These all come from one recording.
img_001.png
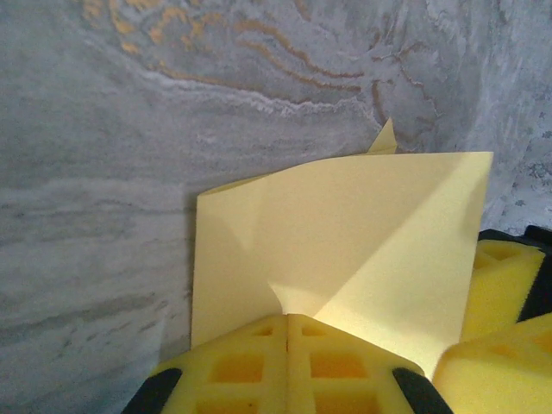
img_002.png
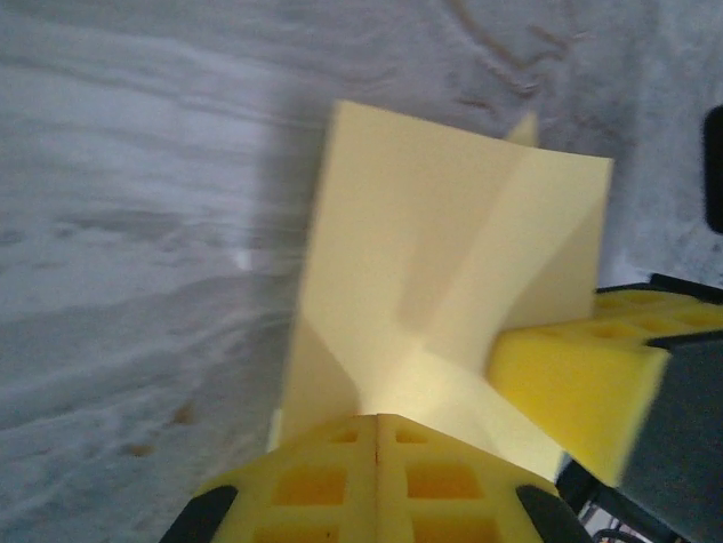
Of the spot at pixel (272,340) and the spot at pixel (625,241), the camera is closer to the spot at pixel (272,340).
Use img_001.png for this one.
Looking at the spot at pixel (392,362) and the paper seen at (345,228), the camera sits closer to the spot at pixel (392,362).
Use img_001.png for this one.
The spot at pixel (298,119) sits seven centimetres from the camera.
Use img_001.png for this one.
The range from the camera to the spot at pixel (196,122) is five centimetres.
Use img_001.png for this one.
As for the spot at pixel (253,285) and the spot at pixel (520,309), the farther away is the spot at pixel (520,309).
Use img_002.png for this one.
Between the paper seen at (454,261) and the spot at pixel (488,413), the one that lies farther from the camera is the spot at pixel (488,413).
